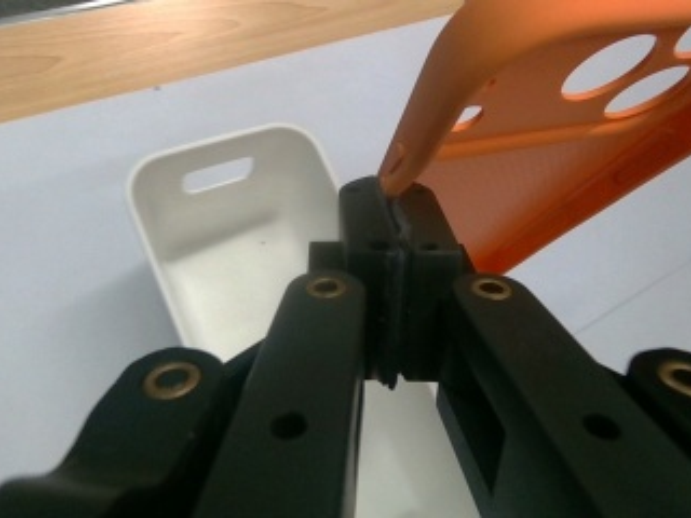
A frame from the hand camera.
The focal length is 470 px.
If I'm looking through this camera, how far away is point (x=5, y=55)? Approximately 336mm
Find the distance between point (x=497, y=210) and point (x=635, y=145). Approximately 46mm
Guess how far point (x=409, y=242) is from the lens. Approximately 91mm
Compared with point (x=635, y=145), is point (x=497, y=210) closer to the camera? No
